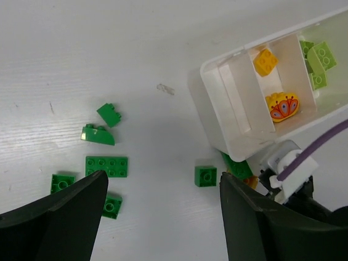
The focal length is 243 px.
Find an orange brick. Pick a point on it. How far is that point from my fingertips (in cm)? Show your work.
Where the fingertips would meet: pixel (159, 177), depth ~ 14.9 cm
Orange brick: pixel (266, 61), depth ~ 40.6 cm
Ahead = object depth - fingertip depth = 40.6 - 14.9 = 25.7 cm
Right of the fingertips ~ 17.0 cm
Down from the fingertips ~ -16.5 cm
Straight-line distance = sqrt(ahead**2 + right**2 + down**2) = sqrt(25.7**2 + 17.0**2 + (-16.5)**2) = 35.0 cm
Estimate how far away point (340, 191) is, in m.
0.506
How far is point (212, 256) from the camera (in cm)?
44.6
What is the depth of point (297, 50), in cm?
37.4
